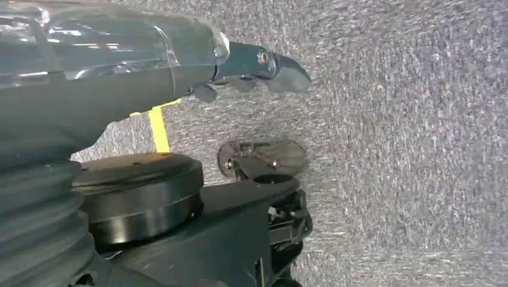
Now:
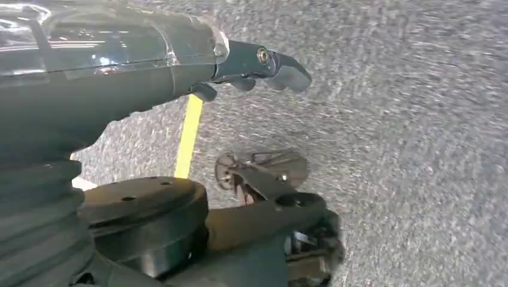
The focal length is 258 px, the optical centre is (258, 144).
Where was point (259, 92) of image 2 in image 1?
hidden
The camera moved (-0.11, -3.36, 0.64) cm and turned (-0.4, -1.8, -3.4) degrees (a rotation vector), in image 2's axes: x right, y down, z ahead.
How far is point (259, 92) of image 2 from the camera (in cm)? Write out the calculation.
Match in image 1: hidden, so can't triangulate
Estimated depth ≈ 47.3 cm
